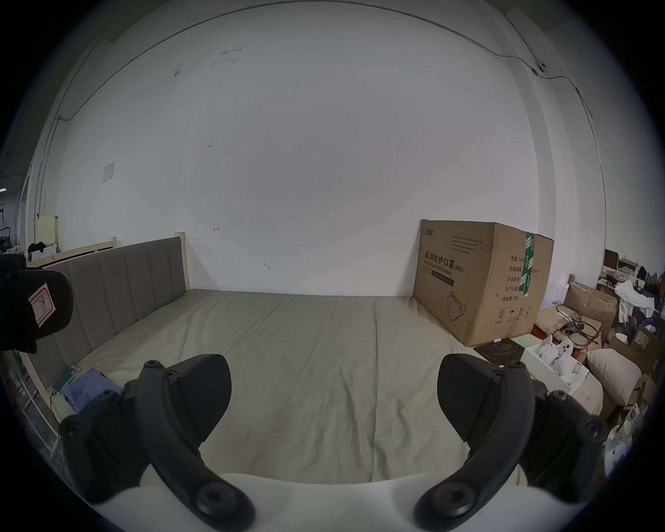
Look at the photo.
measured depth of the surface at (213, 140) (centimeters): 92.5
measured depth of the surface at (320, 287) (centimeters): 116.6
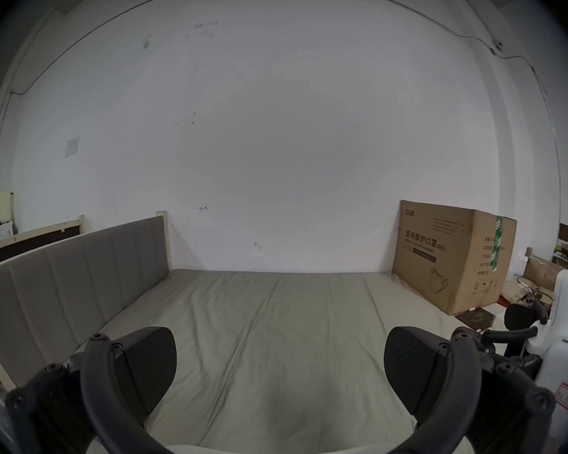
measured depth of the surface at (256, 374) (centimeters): 42.2
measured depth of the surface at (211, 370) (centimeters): 41.8
